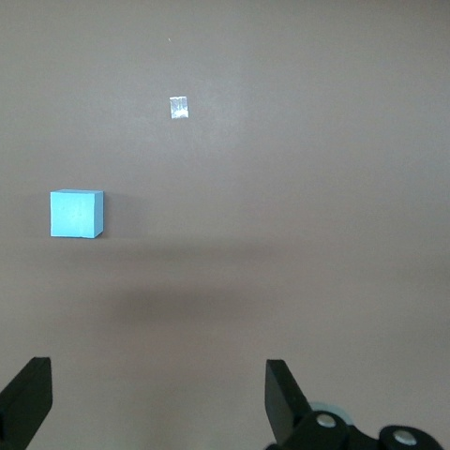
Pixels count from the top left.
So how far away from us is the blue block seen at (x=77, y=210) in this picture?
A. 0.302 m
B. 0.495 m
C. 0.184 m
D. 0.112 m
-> B. 0.495 m
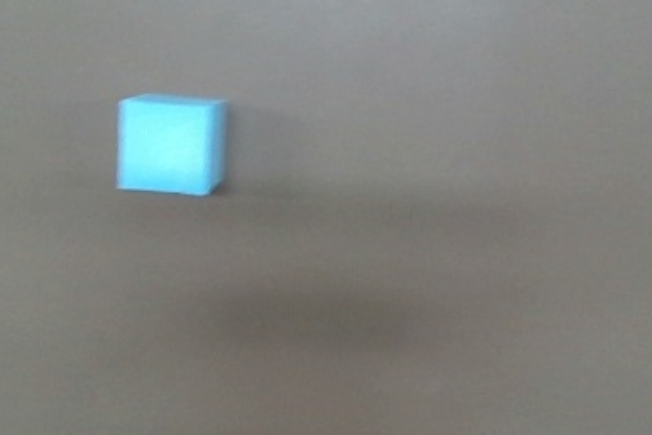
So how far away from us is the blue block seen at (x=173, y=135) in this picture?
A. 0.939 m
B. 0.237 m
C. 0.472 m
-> C. 0.472 m
